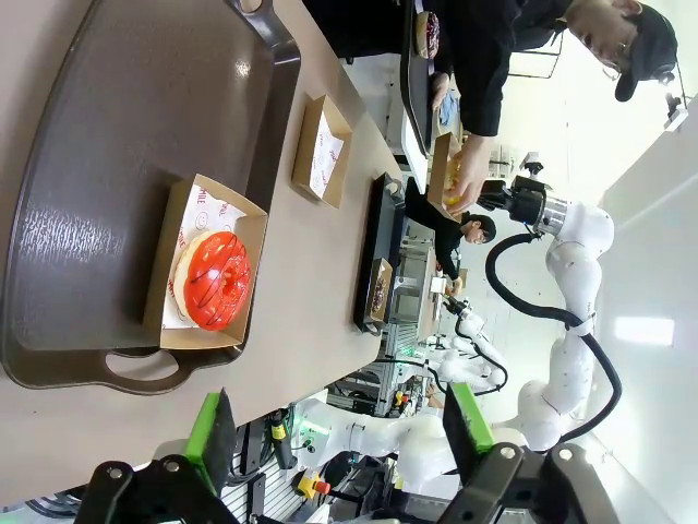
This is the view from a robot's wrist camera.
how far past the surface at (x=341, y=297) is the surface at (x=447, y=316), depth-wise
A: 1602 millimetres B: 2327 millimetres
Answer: B
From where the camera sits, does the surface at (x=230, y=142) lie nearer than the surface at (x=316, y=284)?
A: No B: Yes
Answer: B
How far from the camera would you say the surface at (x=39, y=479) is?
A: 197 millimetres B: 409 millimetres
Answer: A
